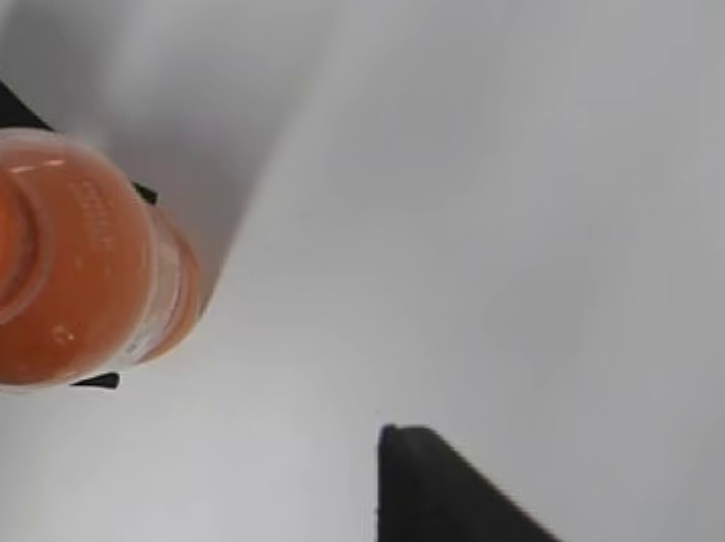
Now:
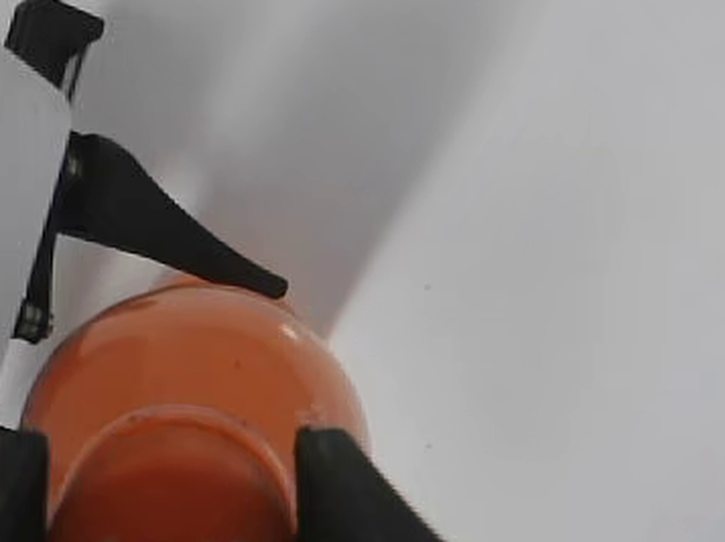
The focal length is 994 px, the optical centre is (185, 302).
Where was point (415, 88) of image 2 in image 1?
[272, 47]
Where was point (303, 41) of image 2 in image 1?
[175, 18]
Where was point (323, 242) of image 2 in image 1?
[208, 184]
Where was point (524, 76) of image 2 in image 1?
[362, 28]
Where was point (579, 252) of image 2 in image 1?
[424, 171]
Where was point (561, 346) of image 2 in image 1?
[417, 252]
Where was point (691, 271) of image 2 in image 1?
[519, 177]
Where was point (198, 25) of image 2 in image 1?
[87, 13]
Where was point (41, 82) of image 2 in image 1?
out of view
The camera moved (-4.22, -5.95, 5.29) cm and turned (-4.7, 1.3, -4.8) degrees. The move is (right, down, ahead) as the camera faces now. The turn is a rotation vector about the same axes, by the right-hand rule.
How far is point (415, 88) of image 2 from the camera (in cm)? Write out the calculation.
Same point in image 1: (272, 47)
Lens distortion: small
With the camera's turn undone = (272, 47) rotated by (4.7, -1.3, 4.8) degrees = (276, -34)
Parallax in x = 276 - 415 = -139 px
Pixels from centre = 276 - 185 = 91 px
Depth = (focal length * move right - pixels from centre * move ahead) / parallax = (994 * (-4.22) - 91 * 5.29) / (-139) = (-4194.68 - 481.39) / (-139) = -4676.07 / (-139) = 33.6 cm
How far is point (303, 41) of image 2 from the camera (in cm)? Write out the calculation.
Same point in image 1: (175, 18)
Lens distortion: small
With the camera's turn undone = (175, 18) rotated by (4.7, -1.3, 4.8) degrees = (180, -73)
Parallax in x = 180 - 303 = -123 px
Pixels from centre = 180 - 185 = -5 px
Depth = (focal length * move right - pixels from centre * move ahead) / parallax = (994 * (-4.22) - (-5) * 5.29) / (-123) = (-4194.68 - (-26.45)) / (-123) = -4168.23 / (-123) = 33.9 cm
